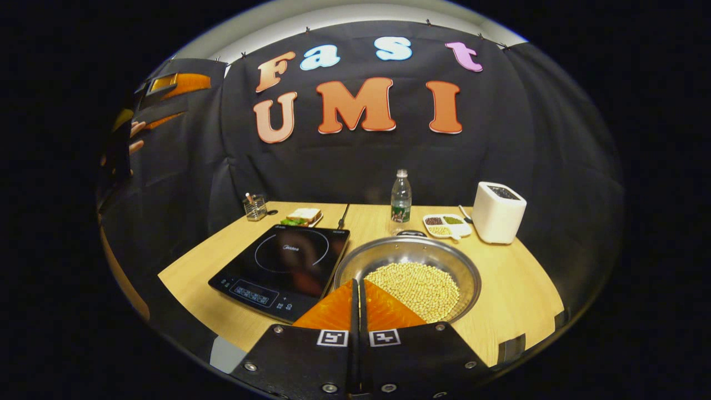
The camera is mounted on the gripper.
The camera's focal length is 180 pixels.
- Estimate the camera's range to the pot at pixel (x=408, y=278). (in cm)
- 34.6 cm
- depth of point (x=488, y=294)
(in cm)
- 25.6 cm
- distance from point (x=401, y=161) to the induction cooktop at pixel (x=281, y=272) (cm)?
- 70.0 cm
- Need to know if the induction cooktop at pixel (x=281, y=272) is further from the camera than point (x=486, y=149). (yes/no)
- no
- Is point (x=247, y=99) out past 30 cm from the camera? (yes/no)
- yes
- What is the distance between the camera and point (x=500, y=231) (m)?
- 0.395 m
